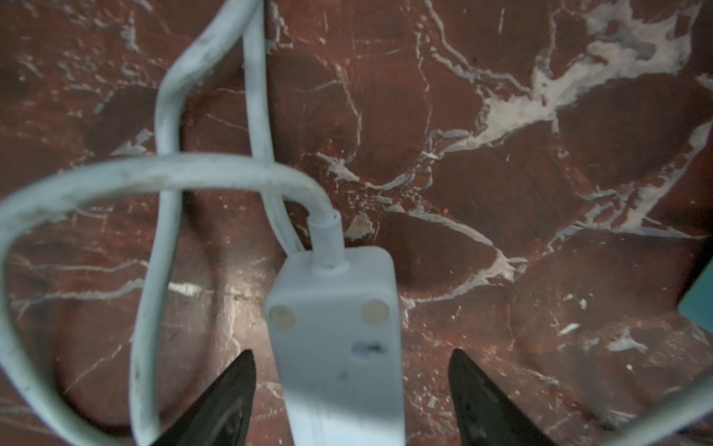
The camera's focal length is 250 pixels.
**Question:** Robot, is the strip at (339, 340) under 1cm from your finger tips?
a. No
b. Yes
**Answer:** a

